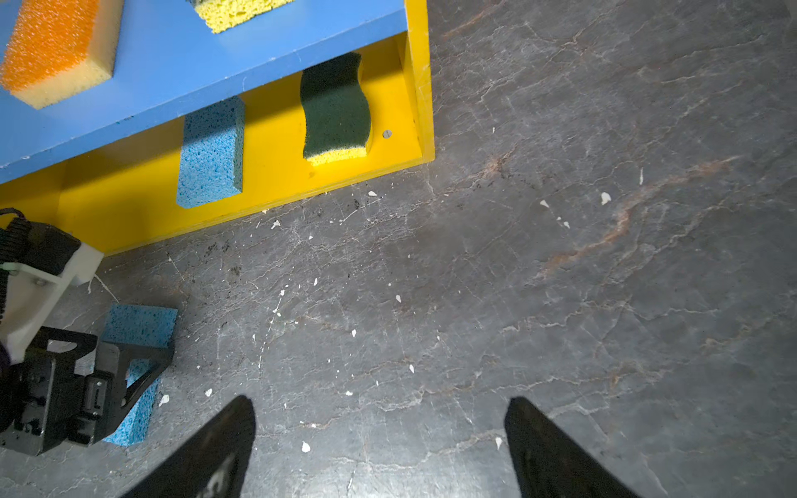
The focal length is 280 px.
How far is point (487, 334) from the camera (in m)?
0.231
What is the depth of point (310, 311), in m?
0.272
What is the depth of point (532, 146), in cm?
26.5
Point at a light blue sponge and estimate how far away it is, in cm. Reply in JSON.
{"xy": [211, 156], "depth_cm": 32.0}
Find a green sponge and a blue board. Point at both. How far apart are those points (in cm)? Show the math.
Green sponge: pixel (333, 97), depth ≈ 28.7 cm
Blue board: pixel (184, 68), depth ≈ 18.3 cm
Difference across the image ≈ 8.7 cm
Depth difference = 28.7 - 18.3 = 10.4 cm
Distance = √(difference across the image² + depth difference²) = √(8.7² + 10.4²) = 13.6 cm
